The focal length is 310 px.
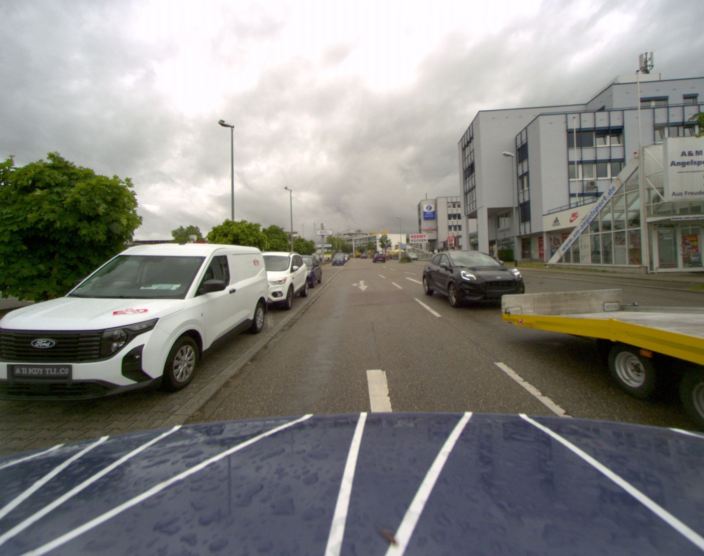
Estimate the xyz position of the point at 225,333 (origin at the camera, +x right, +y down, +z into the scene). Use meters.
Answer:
(-1.92, 0.84, 4.93)

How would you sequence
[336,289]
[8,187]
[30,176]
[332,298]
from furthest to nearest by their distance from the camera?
[336,289] > [332,298] > [8,187] > [30,176]

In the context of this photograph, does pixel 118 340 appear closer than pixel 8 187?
Yes

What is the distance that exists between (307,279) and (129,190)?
6.12m

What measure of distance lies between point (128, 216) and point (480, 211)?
3478 centimetres

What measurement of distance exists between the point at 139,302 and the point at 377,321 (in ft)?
15.8

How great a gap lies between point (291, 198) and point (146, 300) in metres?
24.9

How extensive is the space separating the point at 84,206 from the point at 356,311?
6.31m

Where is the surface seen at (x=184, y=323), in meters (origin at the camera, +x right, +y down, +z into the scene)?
(-2.00, 0.54, 3.86)

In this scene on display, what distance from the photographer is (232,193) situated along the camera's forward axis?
14538 mm

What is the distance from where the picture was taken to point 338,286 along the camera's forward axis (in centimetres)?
1637

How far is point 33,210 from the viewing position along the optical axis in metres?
5.08

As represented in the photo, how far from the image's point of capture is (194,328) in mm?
4038

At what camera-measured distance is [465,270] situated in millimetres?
9572

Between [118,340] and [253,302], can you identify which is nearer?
[118,340]

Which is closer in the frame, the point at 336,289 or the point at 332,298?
the point at 332,298

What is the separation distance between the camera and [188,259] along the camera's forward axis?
4699mm

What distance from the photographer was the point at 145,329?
11.1 ft

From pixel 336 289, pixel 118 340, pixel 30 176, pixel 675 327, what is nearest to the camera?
pixel 118 340

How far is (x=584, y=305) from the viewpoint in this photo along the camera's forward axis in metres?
5.25

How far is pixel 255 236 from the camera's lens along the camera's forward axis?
1320 centimetres

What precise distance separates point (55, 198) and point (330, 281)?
563 inches

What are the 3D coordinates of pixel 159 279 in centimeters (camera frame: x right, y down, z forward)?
(-312, 1, 520)
